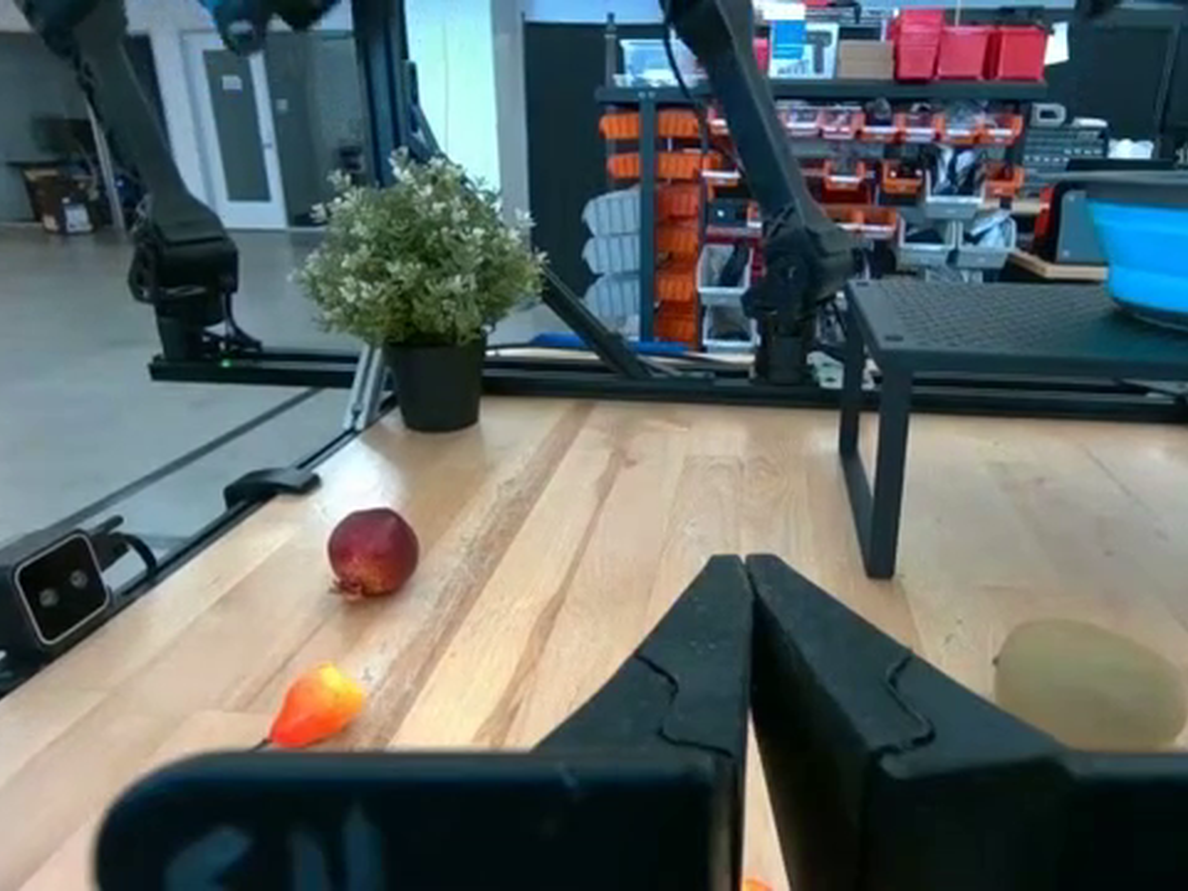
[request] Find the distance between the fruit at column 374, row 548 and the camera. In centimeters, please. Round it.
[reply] Approximately 42 cm.
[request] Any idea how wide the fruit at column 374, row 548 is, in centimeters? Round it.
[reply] roughly 5 cm
